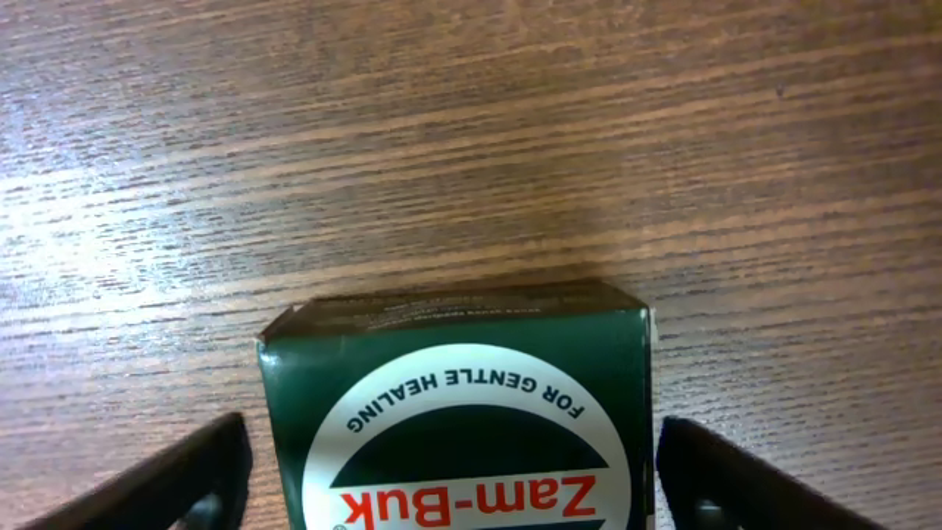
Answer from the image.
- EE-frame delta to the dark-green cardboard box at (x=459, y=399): left: 1 millimeter, then up: 20 millimeters, then back: 12 millimeters
